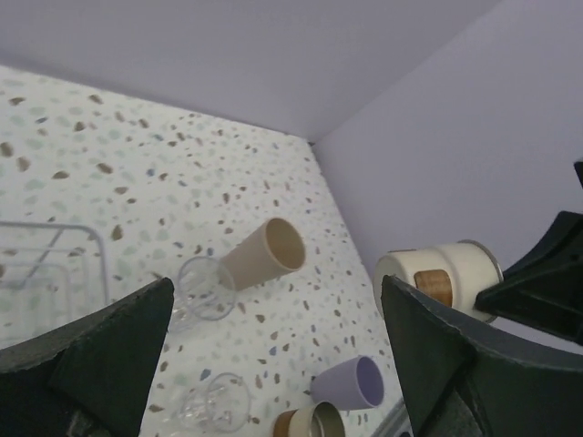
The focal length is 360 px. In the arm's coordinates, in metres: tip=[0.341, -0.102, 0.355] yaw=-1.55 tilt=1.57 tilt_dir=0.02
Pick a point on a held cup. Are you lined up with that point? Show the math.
Held cup: pixel (437, 278)
Spot straight below the gripper: (28, 421)
Offset right in the image ≈ 0.155 m
Offset up in the image ≈ 0.067 m
Image right, in the arm's axes = (cos(yaw), sin(yaw)) = (cos(-1.55), sin(-1.55)) = (0.021, -1.000)
Image up, in the arm's axes = (-sin(yaw), cos(yaw)) = (1.000, 0.021)
Move = offset right × image right + offset up × image up = 0.155 × (0.021, -1.000) + 0.067 × (1.000, 0.021) = (0.070, -0.154) m
Target = tip + move = (0.341, -0.102) + (0.070, -0.154) = (0.411, -0.256) m
Distance to move = √(0.070² + (-0.154)²) = 0.169 m
Lined up (within 0.02 m)? 0.169 ≥ 0.02, so no
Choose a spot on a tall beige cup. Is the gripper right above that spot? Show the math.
Tall beige cup: pixel (264, 255)
Spot straight below the gripper: (28, 421)
Offset right in the image ≈ 0.167 m
Offset up in the image ≈ 0.213 m
Image right, in the arm's axes = (cos(yaw), sin(yaw)) = (cos(-1.55), sin(-1.55)) = (0.021, -1.000)
Image up, in the arm's axes = (-sin(yaw), cos(yaw)) = (1.000, 0.021)
Move = offset right × image right + offset up × image up = 0.167 × (0.021, -1.000) + 0.213 × (1.000, 0.021) = (0.217, -0.163) m
Target = tip + move = (0.341, -0.102) + (0.217, -0.163) = (0.558, -0.265) m
Distance to move = √(0.217² + (-0.163)²) = 0.271 m
Lined up (within 0.02 m)? 0.271 ≥ 0.02, so no
